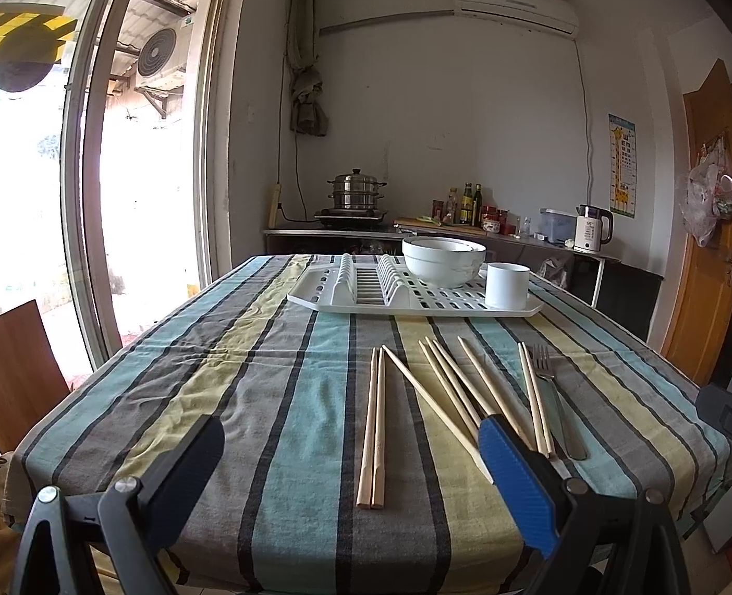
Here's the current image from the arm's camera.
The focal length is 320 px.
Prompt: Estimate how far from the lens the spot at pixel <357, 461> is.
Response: 0.18 metres

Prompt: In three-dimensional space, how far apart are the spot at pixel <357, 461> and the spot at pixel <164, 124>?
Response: 2.82 metres

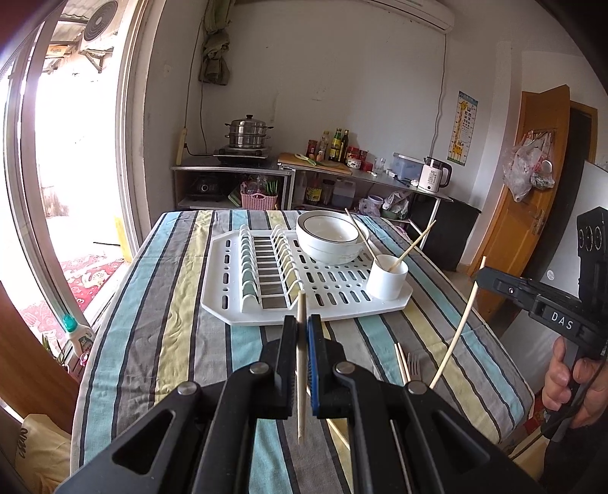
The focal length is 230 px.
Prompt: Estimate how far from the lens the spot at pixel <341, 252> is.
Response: 0.43 metres

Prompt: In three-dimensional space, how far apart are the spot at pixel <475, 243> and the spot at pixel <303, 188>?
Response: 1.72 metres

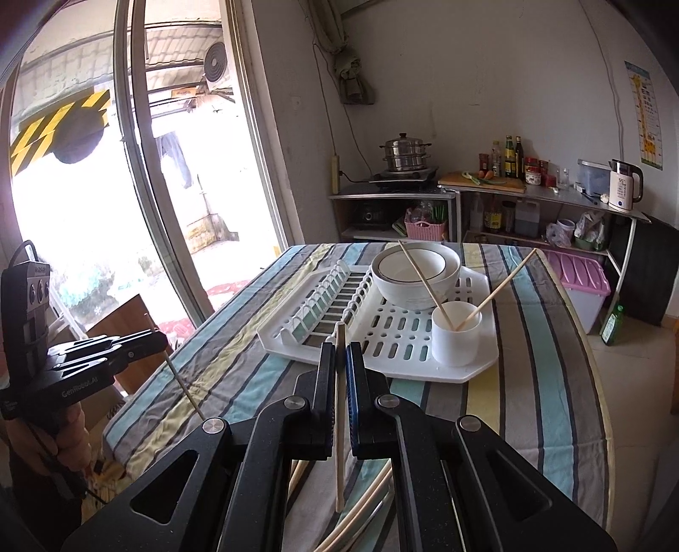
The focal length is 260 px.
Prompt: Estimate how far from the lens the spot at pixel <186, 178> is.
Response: 2.21 metres

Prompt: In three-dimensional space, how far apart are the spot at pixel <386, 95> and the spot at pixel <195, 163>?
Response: 2.17 metres

